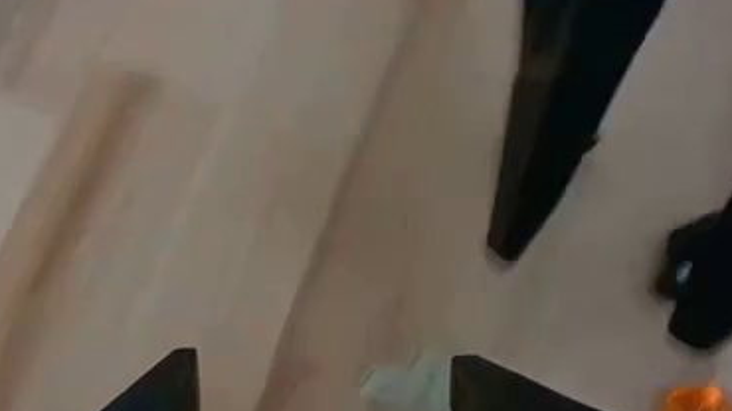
For the next grasp on the pale trinket seen at (402, 388), shift left or shift right?
Options: left | right
Answer: right
In this picture, how far from the camera is the pale trinket seen at (402, 388)?
Options: 30.4 inches | 15.5 inches | 7.9 inches
Answer: 7.9 inches
Please tell me how far I should go up or down in the gripper frame to center on the pale trinket seen at (402, 388).
Options: up: 1.8 inches | down: 1.8 inches
Answer: down: 1.8 inches
